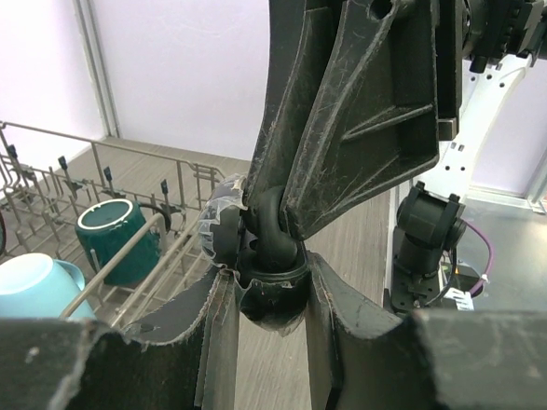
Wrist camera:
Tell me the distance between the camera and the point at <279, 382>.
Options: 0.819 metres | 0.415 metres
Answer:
0.415 metres
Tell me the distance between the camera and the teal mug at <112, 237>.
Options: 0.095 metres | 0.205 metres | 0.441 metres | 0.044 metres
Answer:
0.441 metres
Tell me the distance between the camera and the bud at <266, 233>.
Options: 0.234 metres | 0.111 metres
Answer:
0.111 metres
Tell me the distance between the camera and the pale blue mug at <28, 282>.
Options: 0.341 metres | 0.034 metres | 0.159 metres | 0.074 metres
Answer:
0.341 metres
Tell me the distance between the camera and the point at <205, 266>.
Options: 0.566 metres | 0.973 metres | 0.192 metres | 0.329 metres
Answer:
0.566 metres
